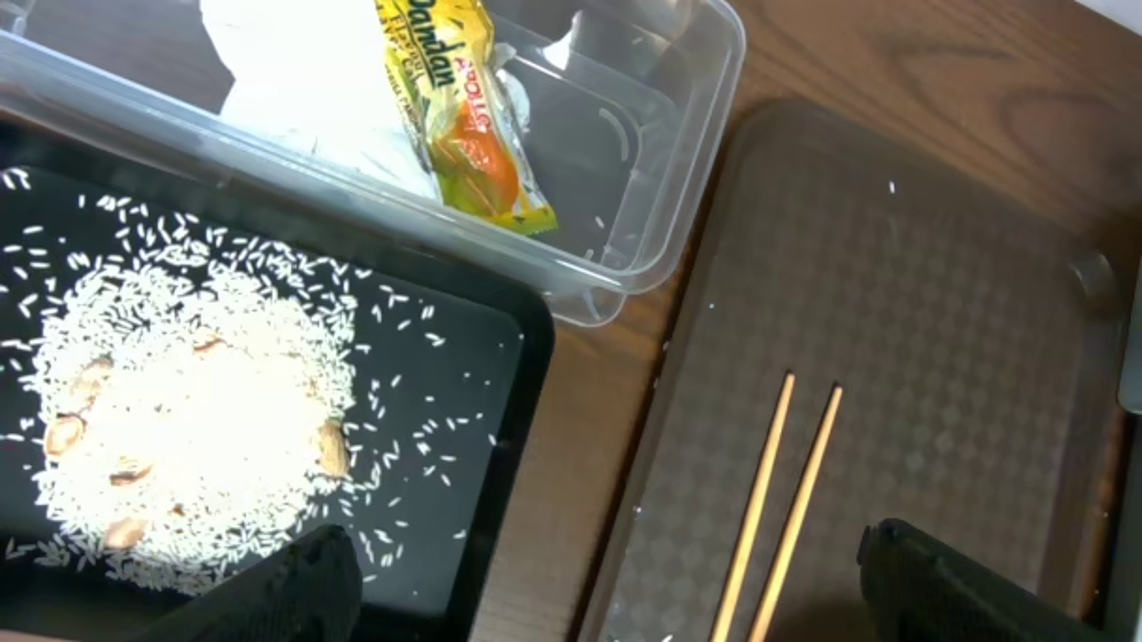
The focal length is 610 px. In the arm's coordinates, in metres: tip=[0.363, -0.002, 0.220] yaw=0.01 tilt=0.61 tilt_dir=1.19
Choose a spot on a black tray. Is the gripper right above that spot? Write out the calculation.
Black tray: pixel (64, 603)
Going straight down, the gripper lands at: (489, 446)
Offset right in the image ~ -0.180 m
Offset up in the image ~ -0.066 m
Image right, in the arm's axes = (cos(yaw), sin(yaw)) = (cos(0.01), sin(0.01)) = (1.000, 0.010)
Image up, in the arm's axes = (-sin(yaw), cos(yaw)) = (-0.010, 1.000)
Move = offset right * image right + offset up * image up = -0.180 * (1.000, 0.010) + (-0.066) * (-0.010, 1.000) = (-0.179, -0.068) m
New position = tip + move = (0.363, -0.002) + (-0.179, -0.068) = (0.184, -0.070) m
Length of the move = sqrt((-0.179)**2 + (-0.068)**2) = 0.191 m
Lined up (within 0.02 m)? 0.191 >= 0.02, so no
